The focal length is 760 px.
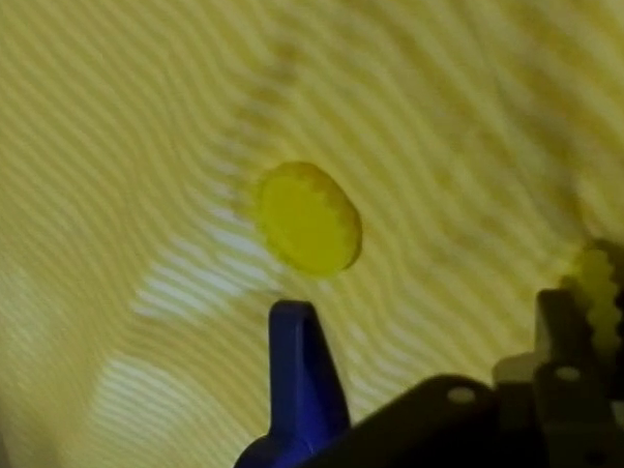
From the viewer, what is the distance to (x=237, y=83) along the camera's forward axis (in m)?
0.202

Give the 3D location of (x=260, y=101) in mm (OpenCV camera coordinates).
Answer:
(-12, -34, 200)

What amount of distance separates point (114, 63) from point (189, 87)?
0.032m

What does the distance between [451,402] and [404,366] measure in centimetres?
9.2

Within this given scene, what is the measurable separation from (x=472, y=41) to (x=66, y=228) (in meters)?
0.189

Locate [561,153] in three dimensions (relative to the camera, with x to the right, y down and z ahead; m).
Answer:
(0.050, -0.016, 0.147)

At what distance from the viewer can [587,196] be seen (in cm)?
14.7

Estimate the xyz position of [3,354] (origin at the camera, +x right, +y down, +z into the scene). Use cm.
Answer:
(-14.1, 5.7, 38.9)

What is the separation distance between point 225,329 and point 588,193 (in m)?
0.146

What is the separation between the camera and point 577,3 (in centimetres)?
13.2

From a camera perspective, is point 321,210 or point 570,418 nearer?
point 570,418

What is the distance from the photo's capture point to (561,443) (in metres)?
0.096

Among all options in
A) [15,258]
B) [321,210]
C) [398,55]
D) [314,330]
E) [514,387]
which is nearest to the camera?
[514,387]

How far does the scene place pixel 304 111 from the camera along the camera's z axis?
0.627 ft

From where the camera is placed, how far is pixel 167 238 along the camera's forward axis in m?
0.256

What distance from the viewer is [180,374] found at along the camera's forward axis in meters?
0.292

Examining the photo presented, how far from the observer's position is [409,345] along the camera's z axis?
201 millimetres

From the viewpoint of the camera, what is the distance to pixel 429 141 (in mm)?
169

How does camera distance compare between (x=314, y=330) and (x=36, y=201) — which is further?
(x=36, y=201)

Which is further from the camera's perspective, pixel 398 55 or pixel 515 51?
pixel 398 55

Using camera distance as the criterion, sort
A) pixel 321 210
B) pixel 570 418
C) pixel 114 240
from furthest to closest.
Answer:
pixel 114 240 > pixel 321 210 > pixel 570 418

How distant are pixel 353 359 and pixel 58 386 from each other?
0.619ft

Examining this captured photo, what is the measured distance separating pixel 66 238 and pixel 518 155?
19.4 centimetres
